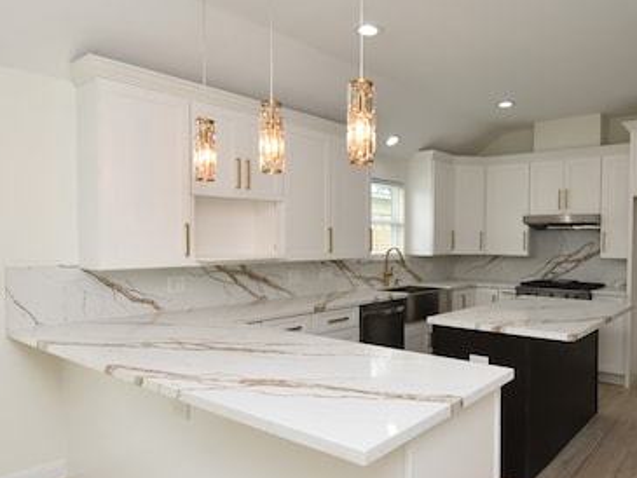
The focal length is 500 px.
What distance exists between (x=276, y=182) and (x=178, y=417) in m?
1.99

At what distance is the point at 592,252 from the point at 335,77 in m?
3.17

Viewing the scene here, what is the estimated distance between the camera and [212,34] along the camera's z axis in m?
3.11

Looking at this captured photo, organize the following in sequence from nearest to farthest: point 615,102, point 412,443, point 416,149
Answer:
point 412,443 < point 615,102 < point 416,149

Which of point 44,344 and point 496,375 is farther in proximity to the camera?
point 44,344

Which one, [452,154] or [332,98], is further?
[452,154]

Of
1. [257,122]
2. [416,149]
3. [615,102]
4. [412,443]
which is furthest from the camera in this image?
[416,149]

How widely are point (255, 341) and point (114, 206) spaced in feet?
3.98

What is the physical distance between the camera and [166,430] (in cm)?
227

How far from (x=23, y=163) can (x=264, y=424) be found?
7.67 ft

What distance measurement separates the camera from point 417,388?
1.57 m

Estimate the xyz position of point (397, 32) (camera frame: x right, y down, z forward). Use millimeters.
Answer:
(504, -1287, 3139)

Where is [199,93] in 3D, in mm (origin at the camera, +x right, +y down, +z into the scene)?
(-714, -904, 3313)

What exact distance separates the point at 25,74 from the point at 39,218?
2.55 ft

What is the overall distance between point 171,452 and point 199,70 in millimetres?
2292

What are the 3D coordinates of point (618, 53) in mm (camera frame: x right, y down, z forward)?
(2040, -1265, 3198)

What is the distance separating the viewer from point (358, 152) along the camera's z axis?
1775mm

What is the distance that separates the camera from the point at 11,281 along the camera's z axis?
2.95 m

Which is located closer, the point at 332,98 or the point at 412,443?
the point at 412,443

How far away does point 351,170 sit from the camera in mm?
4359

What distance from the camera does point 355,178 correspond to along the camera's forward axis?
4.40m

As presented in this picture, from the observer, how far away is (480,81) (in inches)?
155

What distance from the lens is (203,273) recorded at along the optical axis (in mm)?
3787
